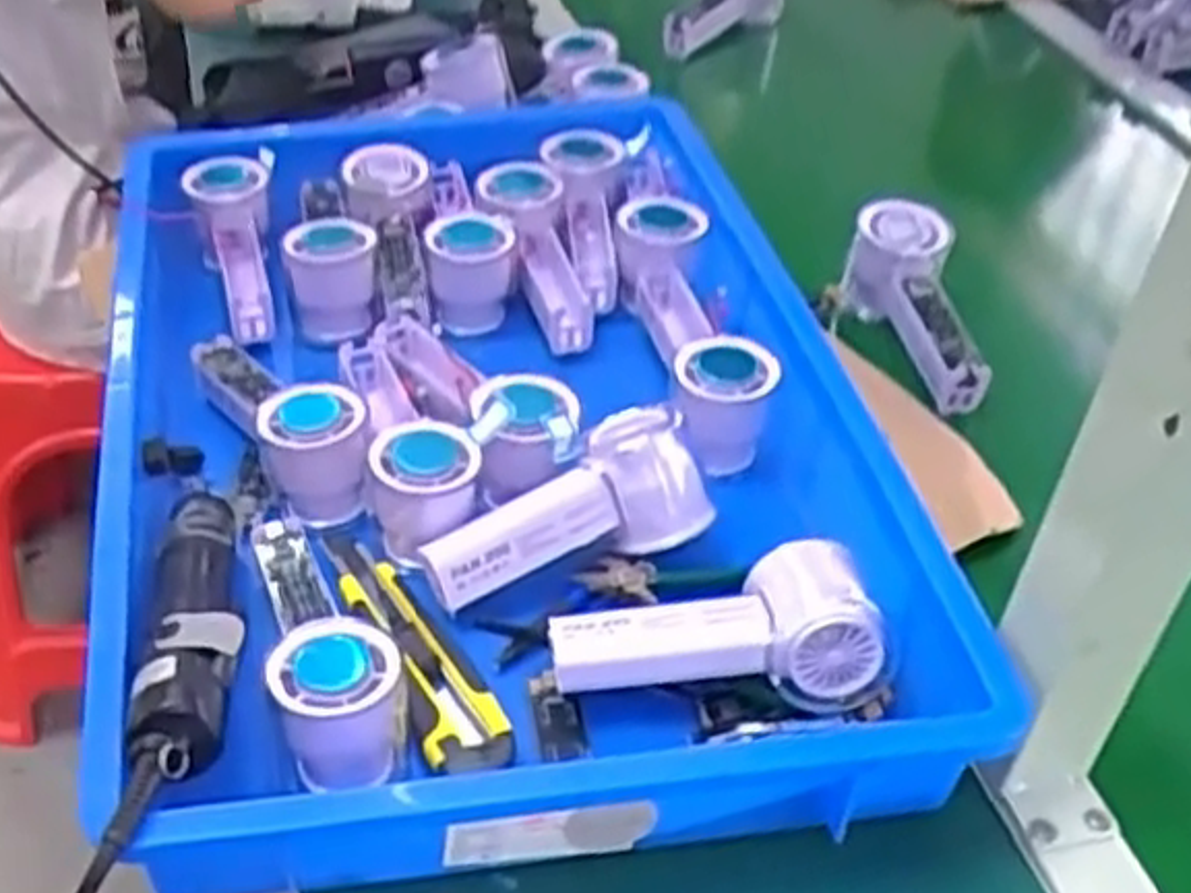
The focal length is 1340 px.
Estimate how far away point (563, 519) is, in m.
0.629
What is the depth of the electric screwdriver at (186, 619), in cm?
58.1
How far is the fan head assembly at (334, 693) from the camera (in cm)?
56.3
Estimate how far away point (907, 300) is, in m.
0.781
